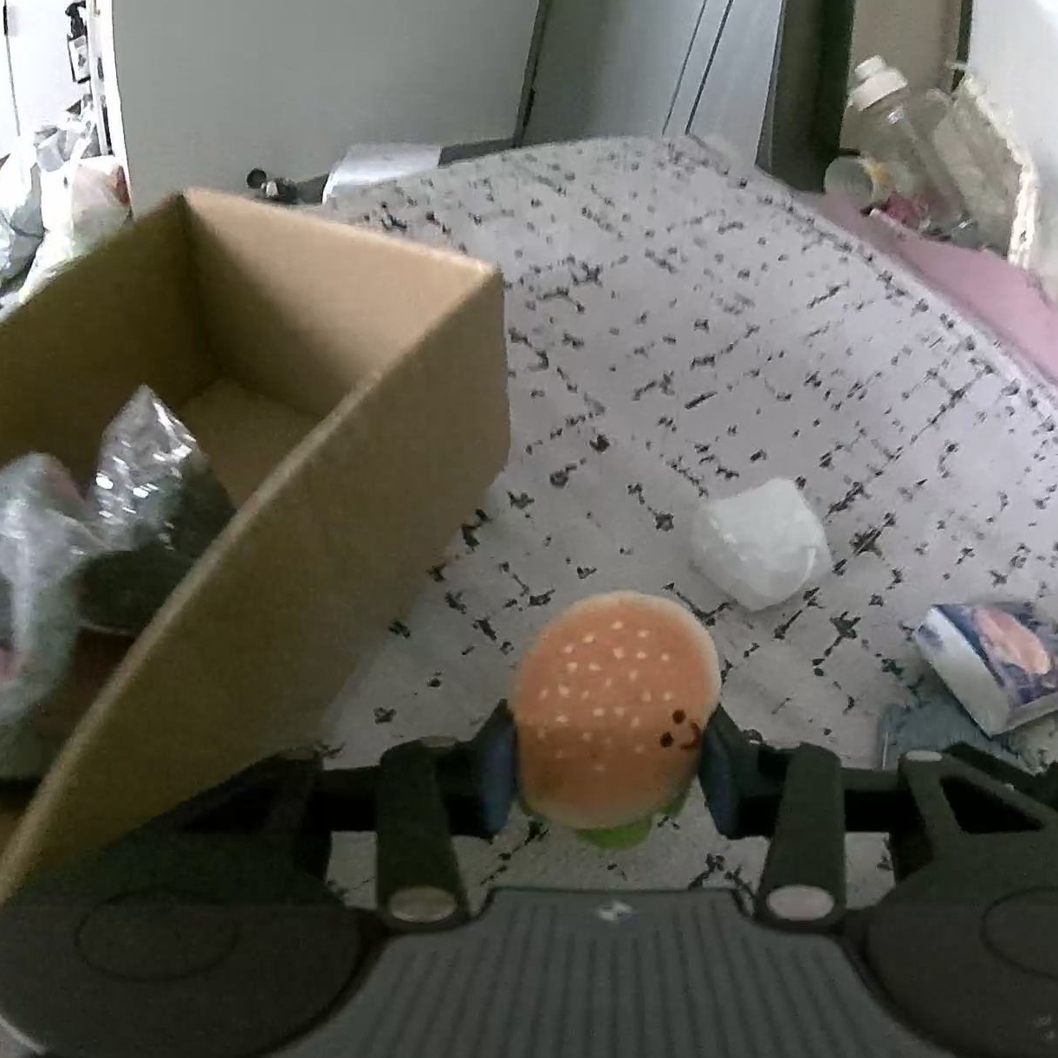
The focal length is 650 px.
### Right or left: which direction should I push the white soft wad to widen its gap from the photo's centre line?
Right.

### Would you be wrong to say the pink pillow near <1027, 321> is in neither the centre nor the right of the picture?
Yes.

